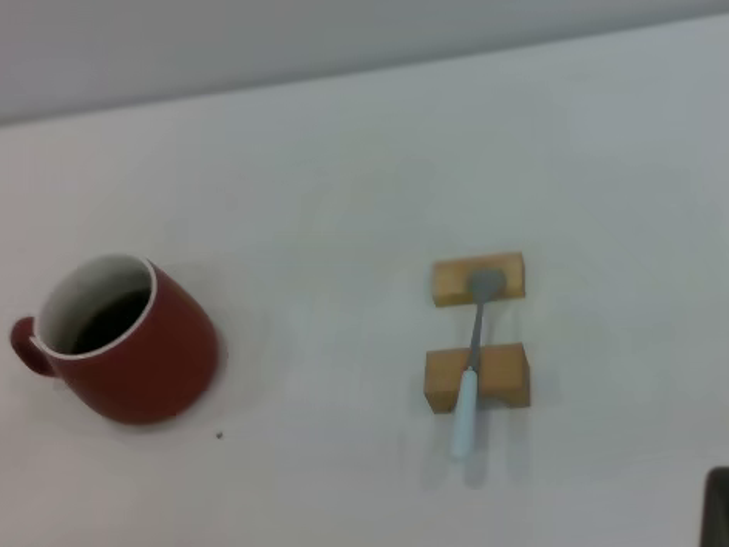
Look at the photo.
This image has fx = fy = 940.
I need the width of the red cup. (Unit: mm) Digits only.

111

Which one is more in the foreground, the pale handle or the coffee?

pale handle

